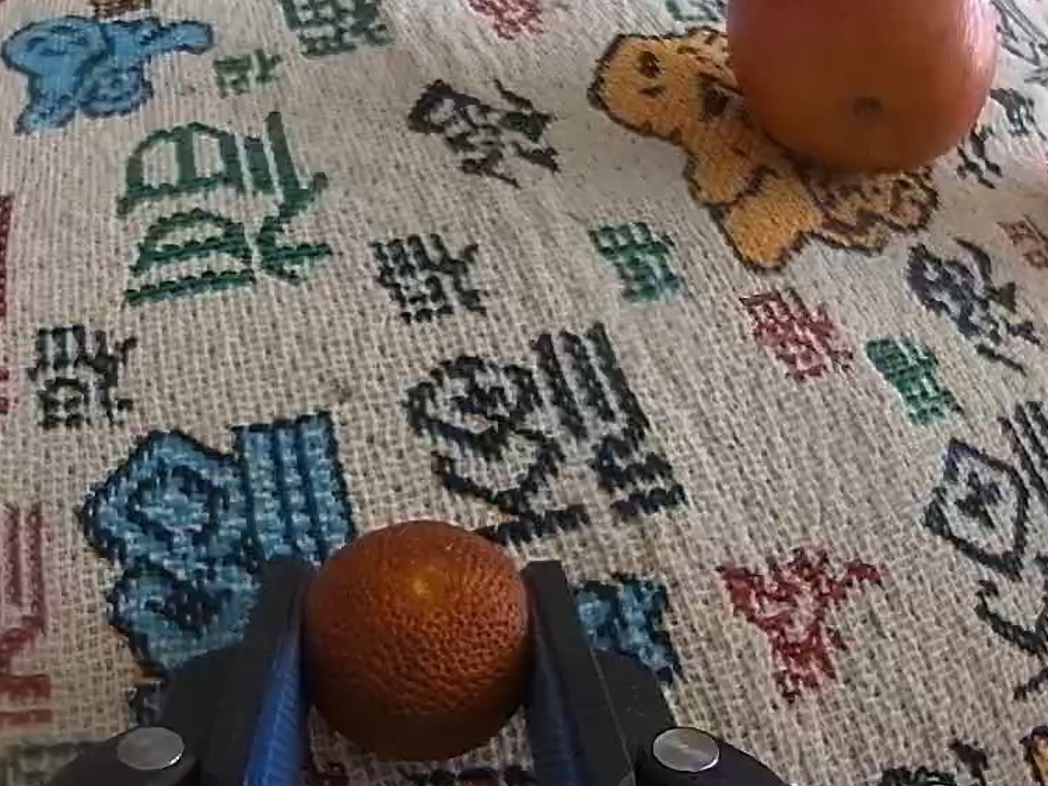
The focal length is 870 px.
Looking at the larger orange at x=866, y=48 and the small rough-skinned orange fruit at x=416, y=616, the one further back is the larger orange.
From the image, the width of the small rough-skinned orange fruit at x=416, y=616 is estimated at 3 cm.
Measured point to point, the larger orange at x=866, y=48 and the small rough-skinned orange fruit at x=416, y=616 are 14 cm apart.
